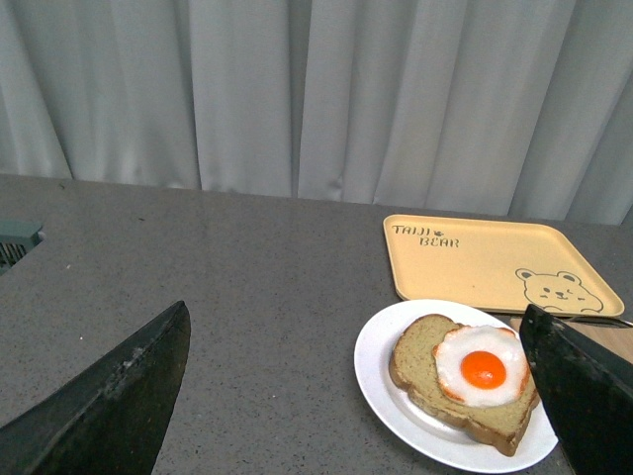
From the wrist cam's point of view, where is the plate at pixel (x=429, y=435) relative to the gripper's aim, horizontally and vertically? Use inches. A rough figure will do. 4 to the right / 10 down
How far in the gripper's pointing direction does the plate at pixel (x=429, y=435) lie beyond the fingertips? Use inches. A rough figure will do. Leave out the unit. 5
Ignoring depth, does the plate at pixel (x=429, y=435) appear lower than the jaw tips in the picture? yes
